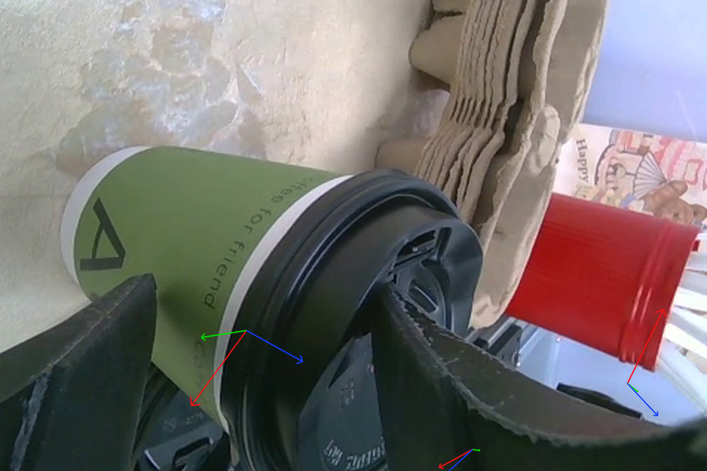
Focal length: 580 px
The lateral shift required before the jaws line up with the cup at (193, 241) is 0.7 inches to the left.
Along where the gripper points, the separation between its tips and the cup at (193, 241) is 0.3 inches.
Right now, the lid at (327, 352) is 1.3 inches from the gripper tips.
